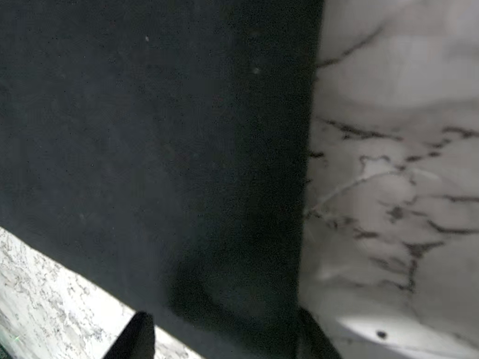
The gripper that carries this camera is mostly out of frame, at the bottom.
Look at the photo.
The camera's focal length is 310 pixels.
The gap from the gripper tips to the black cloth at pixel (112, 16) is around 0.088 meters.
